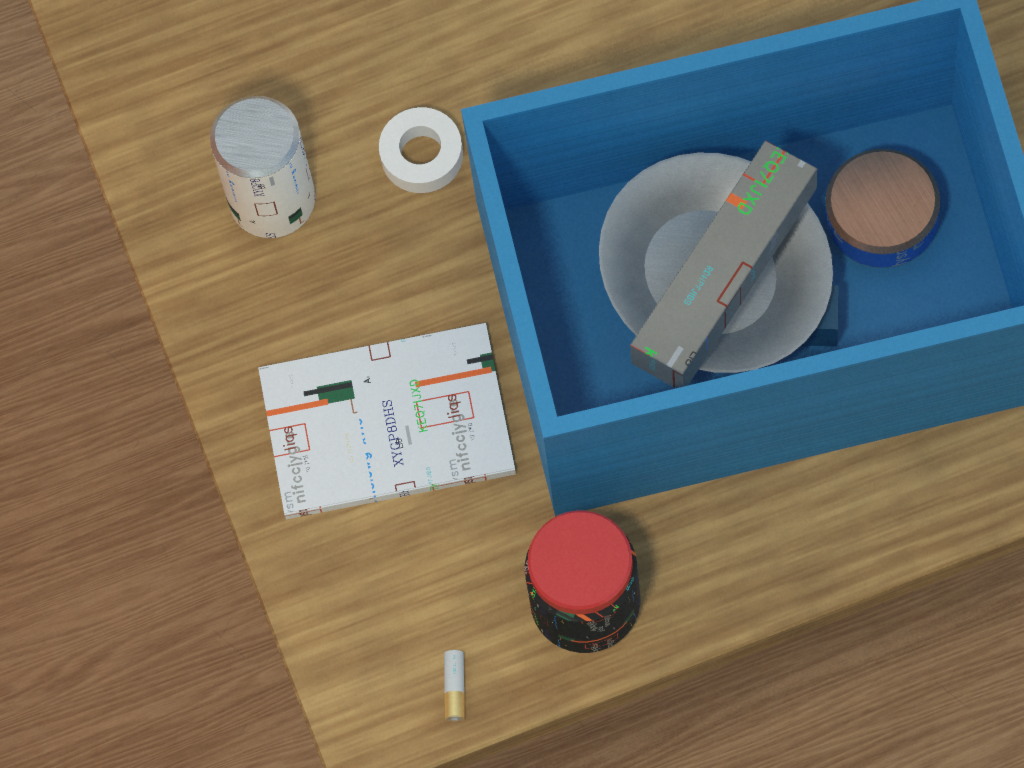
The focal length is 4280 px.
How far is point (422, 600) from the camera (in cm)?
312.4
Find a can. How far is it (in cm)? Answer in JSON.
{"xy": [882, 208], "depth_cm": 317.3}
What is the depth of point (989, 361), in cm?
304.8
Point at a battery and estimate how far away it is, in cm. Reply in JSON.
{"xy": [454, 685], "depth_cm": 308.5}
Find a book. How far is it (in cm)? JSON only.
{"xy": [386, 421], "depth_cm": 316.4}
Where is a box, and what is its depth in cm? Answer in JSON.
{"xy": [724, 266], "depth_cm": 308.0}
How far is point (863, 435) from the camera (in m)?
3.13
